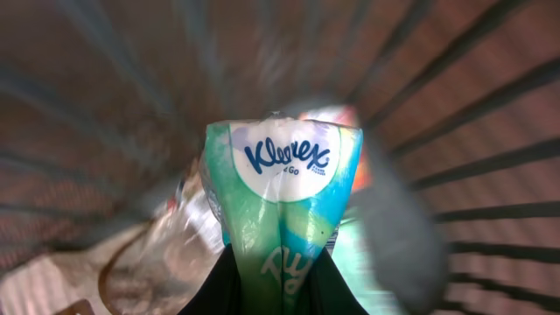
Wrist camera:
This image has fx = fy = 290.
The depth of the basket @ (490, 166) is 0.184 meters.
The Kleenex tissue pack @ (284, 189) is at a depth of 0.074 meters.
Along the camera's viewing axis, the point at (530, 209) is 0.176 meters out.
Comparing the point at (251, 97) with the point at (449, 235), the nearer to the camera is the point at (251, 97).
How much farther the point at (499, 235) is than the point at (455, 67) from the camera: 0.046 meters.
